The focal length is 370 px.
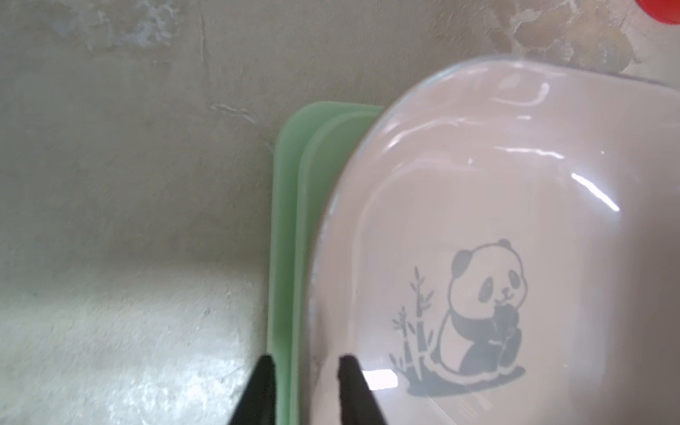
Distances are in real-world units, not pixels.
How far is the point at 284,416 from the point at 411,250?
0.07m

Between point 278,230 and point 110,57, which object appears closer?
point 110,57

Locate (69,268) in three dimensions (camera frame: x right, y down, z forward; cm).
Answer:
(-8.7, 1.6, 11.4)

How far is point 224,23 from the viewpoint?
0.12 meters

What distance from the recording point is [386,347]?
0.14m

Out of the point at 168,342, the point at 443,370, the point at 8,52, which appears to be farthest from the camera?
the point at 443,370

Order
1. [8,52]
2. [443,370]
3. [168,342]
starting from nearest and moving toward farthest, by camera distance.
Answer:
[8,52] < [168,342] < [443,370]

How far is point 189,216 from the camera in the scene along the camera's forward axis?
12.6cm

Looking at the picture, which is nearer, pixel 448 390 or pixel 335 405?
pixel 335 405

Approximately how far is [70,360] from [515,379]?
0.17m

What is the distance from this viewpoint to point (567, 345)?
175 mm

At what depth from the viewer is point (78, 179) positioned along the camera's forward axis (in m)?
0.11

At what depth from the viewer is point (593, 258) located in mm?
168

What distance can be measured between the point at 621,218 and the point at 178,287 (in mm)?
178

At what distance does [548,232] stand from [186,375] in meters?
0.15

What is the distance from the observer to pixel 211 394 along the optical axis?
0.14 metres

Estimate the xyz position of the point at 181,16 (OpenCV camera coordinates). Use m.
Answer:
(-0.054, -0.063, 0.114)

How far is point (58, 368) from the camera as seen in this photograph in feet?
0.38

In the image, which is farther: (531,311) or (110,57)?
(531,311)

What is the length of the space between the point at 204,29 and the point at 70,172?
0.06 meters

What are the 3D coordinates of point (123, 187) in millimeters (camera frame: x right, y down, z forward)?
(-72, -8, 116)

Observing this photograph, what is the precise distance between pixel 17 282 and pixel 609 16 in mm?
282

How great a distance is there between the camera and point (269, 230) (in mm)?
138
